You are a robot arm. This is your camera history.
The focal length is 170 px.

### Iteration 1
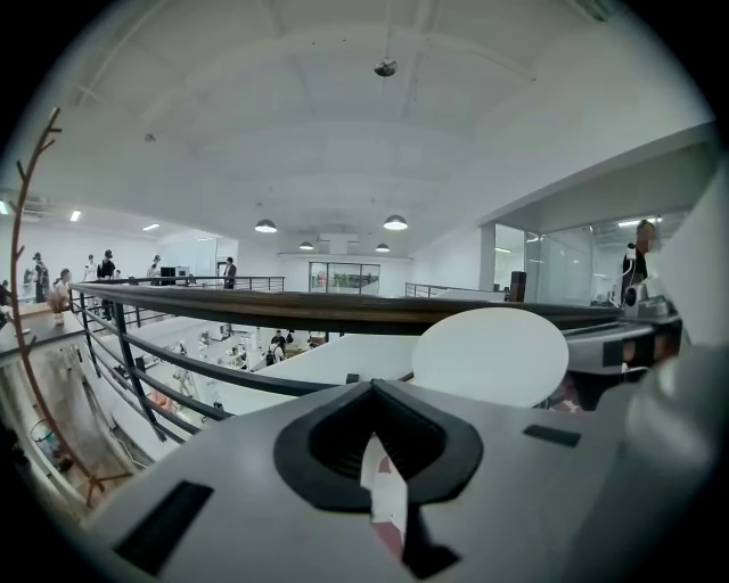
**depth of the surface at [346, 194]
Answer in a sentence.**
Its depth is about 3.90 m.

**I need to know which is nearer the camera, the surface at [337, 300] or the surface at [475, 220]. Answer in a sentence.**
The closer one is the surface at [337, 300].


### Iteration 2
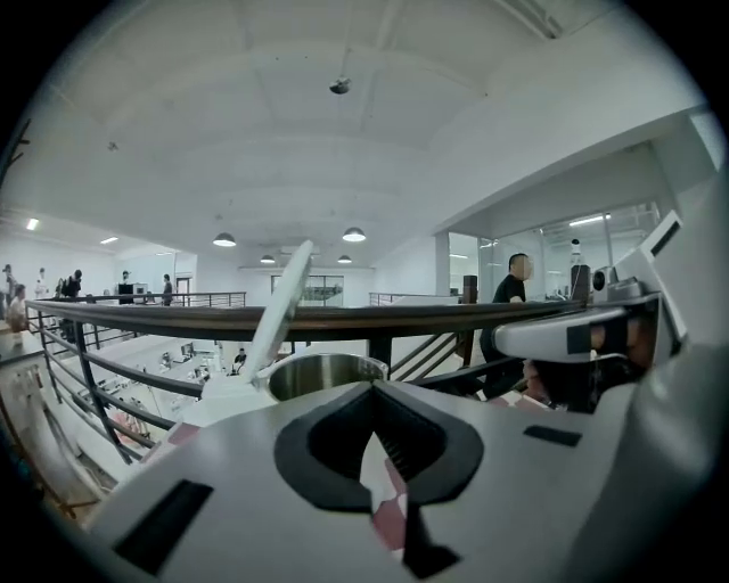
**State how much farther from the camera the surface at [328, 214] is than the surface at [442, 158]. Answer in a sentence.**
The surface at [328, 214] is 2.15 m farther back.

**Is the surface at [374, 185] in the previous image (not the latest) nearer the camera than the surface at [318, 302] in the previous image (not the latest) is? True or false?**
false

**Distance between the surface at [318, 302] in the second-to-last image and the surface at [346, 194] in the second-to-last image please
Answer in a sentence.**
I'd say 4.39 m.

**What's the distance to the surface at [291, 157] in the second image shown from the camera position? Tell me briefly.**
Maybe 2.50 m.

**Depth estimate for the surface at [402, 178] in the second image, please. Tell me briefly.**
About 3.15 m.

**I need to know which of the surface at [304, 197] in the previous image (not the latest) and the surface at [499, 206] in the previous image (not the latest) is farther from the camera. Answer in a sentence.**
That's the surface at [304, 197] in the previous image (not the latest).

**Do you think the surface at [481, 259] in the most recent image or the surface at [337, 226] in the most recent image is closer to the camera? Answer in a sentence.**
It looks like the surface at [481, 259] in the most recent image is nearer.

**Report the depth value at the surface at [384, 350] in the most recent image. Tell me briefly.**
Close to 0.41 m.

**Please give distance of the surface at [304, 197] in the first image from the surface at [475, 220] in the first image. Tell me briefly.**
Close to 4.00 m.

